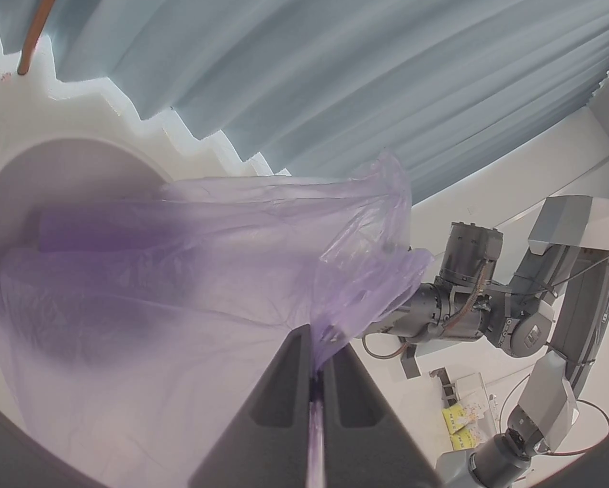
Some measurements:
the spot at 534,163 minus the spot at 108,184 depth (centimetres) = 153
estimated depth of the spot at 421,194 (centimetres) = 214
the spot at 232,110 z-depth (centimetres) = 58
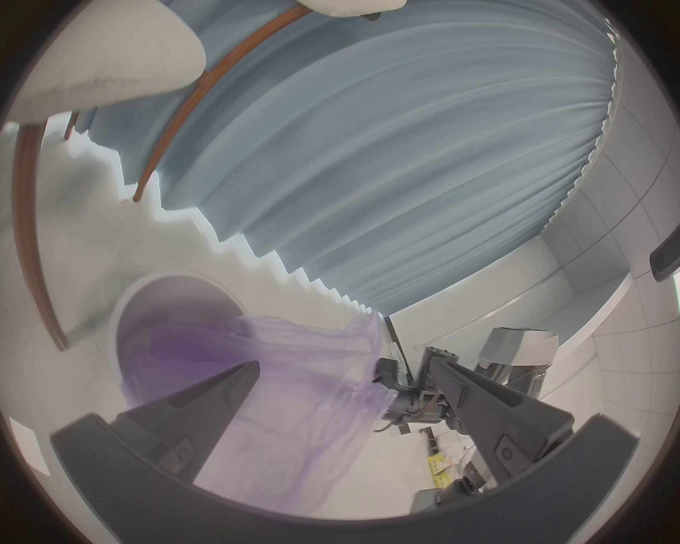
the spot at 432,326 minus the spot at 486,186 depth (centimetres) = 158
estimated depth of the spot at 237,145 (centimetres) = 37
the spot at 308,287 z-depth (centimetres) = 105
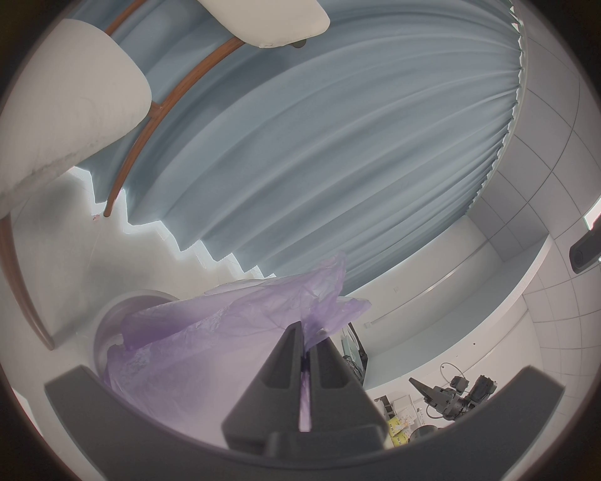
the spot at 439,320 minus the spot at 198,251 depth (centimetres) = 111
estimated depth of the spot at 375,268 (centimetres) = 192
the spot at 316,150 z-depth (centimetres) = 55
